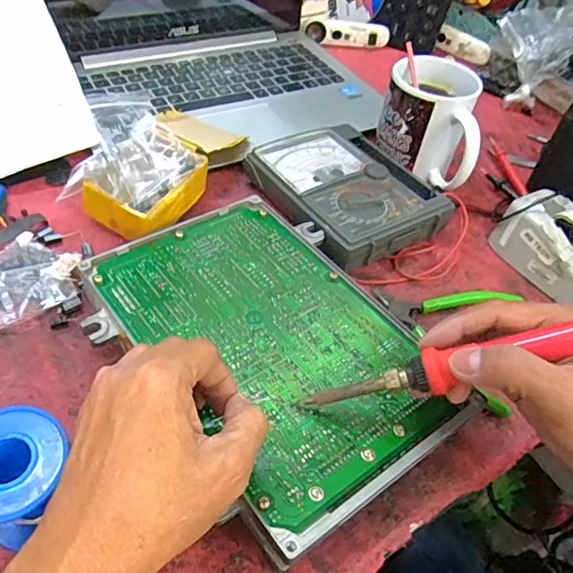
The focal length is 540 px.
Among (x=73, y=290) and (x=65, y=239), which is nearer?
(x=73, y=290)

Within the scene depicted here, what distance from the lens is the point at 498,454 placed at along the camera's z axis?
353mm

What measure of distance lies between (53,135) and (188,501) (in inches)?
14.62

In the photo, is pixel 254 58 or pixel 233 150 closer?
pixel 233 150

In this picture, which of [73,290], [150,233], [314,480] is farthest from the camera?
[150,233]

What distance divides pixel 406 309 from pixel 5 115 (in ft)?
1.217

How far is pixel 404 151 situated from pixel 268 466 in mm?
340

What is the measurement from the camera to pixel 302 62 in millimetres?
667

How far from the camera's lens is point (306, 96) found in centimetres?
62.4

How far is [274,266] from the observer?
0.404 metres

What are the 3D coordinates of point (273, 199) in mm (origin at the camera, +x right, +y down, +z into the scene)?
(-13, -77, 483)

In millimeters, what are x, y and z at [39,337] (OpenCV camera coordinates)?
(-169, 35, 358)

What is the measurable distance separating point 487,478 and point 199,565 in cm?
18.6

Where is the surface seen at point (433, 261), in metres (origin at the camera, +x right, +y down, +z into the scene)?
(0.127, -0.021, 0.473)

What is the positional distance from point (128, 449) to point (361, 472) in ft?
0.449

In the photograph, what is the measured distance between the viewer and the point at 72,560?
0.202 metres

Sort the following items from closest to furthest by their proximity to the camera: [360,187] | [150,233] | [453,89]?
[150,233] < [360,187] < [453,89]

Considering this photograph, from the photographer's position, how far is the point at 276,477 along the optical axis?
288 mm

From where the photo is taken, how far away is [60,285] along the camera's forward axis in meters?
0.380

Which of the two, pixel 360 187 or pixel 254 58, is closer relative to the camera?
pixel 360 187

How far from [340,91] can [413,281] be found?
0.293 m

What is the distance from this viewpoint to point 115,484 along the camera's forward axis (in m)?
0.216

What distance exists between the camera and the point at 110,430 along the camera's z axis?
0.754ft
